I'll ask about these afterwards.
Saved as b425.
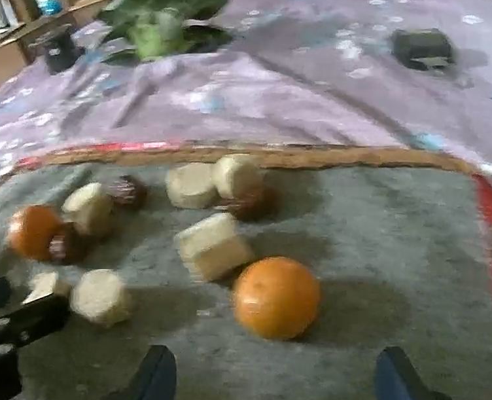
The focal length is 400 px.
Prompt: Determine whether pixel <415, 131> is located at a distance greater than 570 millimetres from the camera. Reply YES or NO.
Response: NO

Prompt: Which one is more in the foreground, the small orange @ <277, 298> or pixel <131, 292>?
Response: The small orange @ <277, 298>

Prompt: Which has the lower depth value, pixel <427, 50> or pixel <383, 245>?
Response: Pixel <383, 245>

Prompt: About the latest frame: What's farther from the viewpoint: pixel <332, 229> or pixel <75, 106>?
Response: Pixel <75, 106>

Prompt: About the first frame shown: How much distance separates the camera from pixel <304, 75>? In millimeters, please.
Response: 342 millimetres

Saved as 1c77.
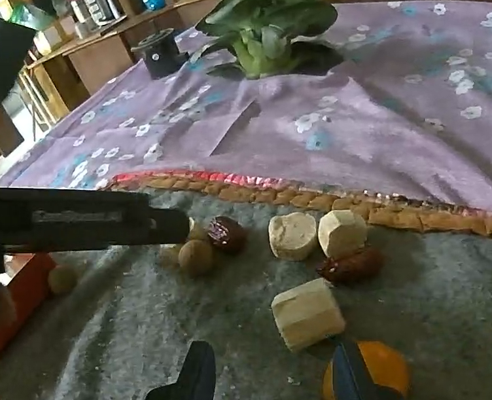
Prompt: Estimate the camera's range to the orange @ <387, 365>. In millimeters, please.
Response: 133 millimetres

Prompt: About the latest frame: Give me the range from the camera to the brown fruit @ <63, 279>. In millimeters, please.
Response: 260 millimetres

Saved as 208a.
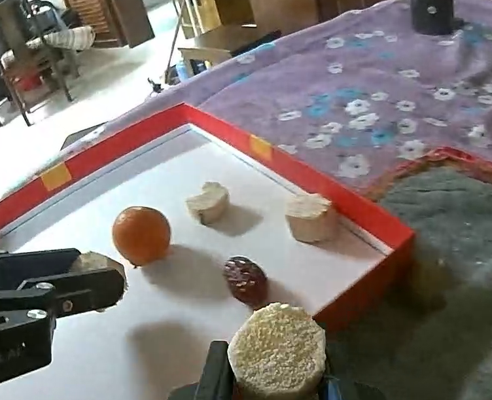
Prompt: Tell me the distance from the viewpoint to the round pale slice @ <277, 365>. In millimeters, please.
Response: 98 millimetres

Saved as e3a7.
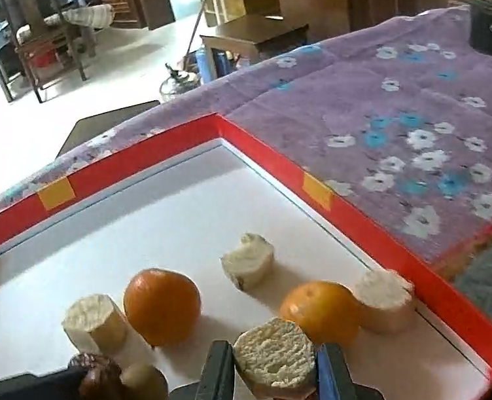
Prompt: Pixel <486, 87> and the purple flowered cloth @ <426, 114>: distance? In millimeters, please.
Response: 92 millimetres

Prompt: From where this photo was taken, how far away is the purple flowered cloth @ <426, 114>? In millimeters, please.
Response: 308 millimetres

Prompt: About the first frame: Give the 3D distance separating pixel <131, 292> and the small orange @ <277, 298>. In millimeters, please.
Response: 87 millimetres

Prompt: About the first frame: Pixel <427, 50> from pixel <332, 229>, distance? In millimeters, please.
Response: 217 millimetres

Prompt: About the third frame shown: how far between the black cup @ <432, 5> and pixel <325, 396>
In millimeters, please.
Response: 508 millimetres

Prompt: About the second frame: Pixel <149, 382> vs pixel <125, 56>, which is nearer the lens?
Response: Pixel <149, 382>

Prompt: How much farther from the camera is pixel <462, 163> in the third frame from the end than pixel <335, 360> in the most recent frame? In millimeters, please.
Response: 123 millimetres

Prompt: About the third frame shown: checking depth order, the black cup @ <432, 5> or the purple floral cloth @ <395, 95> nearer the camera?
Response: The purple floral cloth

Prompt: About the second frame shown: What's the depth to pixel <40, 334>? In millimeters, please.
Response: 240 millimetres

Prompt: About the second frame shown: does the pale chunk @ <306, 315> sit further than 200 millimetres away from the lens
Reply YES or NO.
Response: NO

